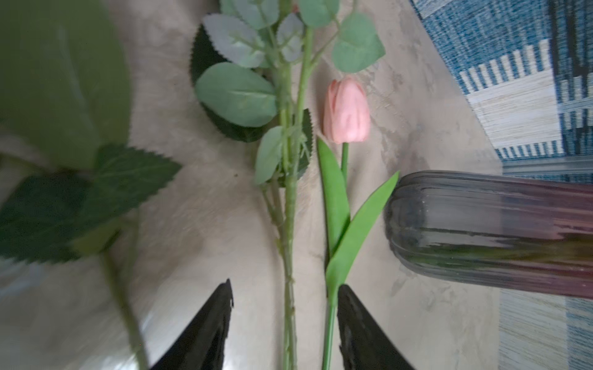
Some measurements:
To get the flower stem located at x=108, y=265 more centred, should the arm rotate the camera a bit left?
Answer:
yes
Assuming they are the same real size, which would fill less of this camera's frame, the flower stem located at x=108, y=265 or the short pink tulip located at x=346, y=116?
Answer:
the short pink tulip
If the photo were rotated 180 degrees, which side of the short pink tulip located at x=346, y=116 would the flower stem located at x=108, y=265 be on, left or right?
Answer:
right
Starting at the camera, which would the arm touch after the longer straight move, the short pink tulip located at x=346, y=116 or the big leaf located at x=233, y=90?
Answer:
the short pink tulip
If the big leaf located at x=233, y=90 and the short pink tulip located at x=346, y=116 exchange spots in this image, where does the short pink tulip located at x=346, y=116 sit relative to the big leaf located at x=233, y=90, right or left?
Answer:
left
